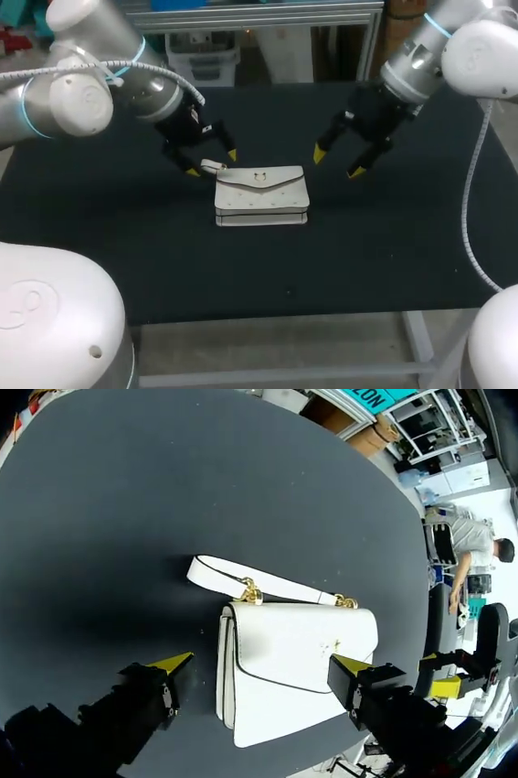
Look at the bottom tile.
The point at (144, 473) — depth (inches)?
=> 7 inches
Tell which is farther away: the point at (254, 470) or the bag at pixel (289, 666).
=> the point at (254, 470)
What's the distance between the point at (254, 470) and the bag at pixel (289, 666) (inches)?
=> 9 inches
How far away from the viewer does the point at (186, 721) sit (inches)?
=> 7 inches
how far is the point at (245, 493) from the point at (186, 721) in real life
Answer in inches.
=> 11 inches
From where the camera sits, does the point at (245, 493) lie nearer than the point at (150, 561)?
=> no
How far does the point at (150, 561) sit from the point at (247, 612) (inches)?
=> 4 inches
